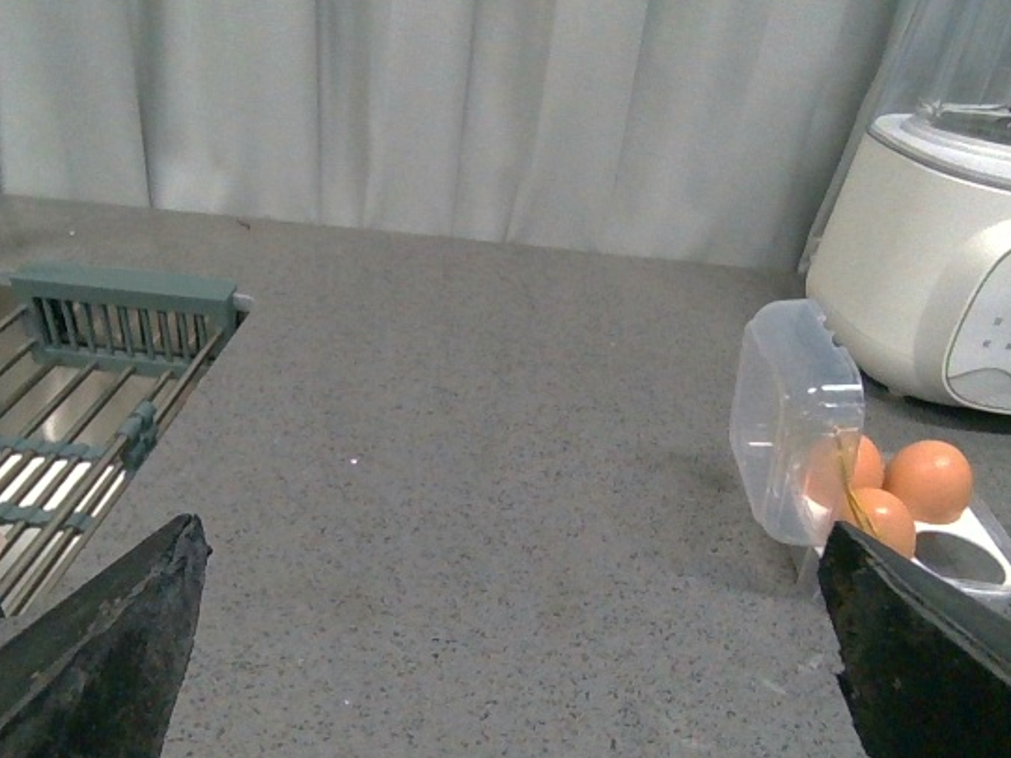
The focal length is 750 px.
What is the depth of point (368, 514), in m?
0.407
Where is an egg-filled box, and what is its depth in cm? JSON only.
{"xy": [808, 477], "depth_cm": 32.1}
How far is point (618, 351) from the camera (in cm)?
58.1
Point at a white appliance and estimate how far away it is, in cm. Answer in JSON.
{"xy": [920, 277], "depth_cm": 49.6}
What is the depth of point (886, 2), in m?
0.603
